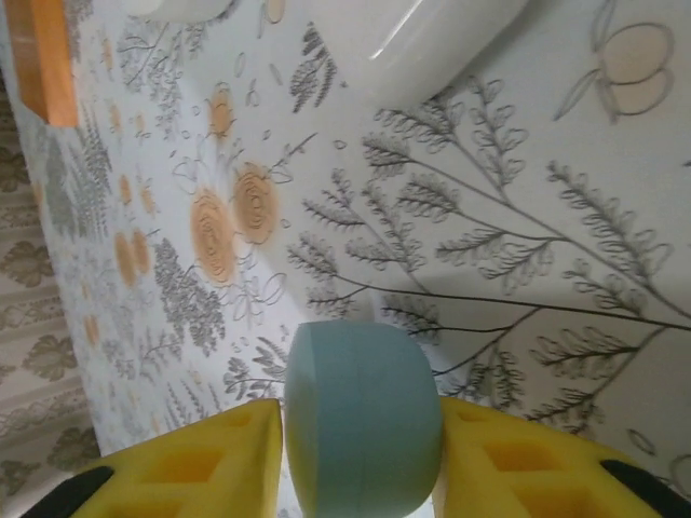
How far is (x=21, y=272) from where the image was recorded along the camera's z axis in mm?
605

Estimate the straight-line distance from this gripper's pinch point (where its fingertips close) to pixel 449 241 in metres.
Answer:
0.04

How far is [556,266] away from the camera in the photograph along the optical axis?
7.9cm

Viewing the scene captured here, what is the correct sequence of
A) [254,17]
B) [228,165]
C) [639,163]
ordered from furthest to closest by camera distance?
[228,165]
[254,17]
[639,163]

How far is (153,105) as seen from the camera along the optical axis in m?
0.20

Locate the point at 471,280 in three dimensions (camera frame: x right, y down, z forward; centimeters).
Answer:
(2.7, 0.5, 9.4)

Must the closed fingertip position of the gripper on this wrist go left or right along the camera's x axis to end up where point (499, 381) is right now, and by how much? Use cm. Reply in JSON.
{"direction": "right", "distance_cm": 3.2}

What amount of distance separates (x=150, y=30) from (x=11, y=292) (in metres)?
0.58

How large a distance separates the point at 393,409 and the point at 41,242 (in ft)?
2.38

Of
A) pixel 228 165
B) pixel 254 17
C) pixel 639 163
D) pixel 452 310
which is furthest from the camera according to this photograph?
pixel 228 165

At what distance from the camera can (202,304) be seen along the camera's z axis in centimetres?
20.8

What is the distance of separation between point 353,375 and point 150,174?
196mm

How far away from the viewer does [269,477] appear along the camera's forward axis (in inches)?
3.18

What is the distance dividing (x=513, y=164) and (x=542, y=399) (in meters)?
0.05

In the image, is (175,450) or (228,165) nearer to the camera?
(175,450)

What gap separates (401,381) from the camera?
0.261ft

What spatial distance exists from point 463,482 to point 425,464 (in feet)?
0.04

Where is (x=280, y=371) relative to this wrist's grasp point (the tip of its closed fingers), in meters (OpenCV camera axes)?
(-0.028, 0.008, 0.071)

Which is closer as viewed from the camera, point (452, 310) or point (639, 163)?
point (639, 163)

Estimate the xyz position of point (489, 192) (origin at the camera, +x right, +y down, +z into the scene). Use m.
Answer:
(0.029, -0.014, 0.086)

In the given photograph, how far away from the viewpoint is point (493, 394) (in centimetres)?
9.5

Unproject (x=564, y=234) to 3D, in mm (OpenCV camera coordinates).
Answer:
(40, -4, 77)

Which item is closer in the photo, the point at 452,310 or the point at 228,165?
the point at 452,310

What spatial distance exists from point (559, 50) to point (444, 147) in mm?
28

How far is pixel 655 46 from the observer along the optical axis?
0.06 m

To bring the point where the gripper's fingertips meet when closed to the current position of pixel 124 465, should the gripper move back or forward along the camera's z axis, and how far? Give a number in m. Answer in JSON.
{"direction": "back", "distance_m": 0.029}

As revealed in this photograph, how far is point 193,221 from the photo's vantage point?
197 millimetres
